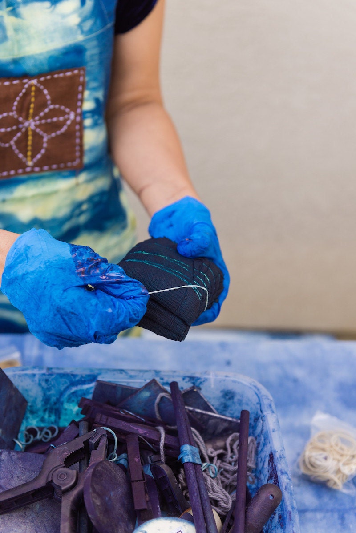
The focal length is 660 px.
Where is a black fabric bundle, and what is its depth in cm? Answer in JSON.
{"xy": [167, 276], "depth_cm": 80.2}
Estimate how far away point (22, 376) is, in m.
0.875
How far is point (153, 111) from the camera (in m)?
1.072
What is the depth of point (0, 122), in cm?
92.9
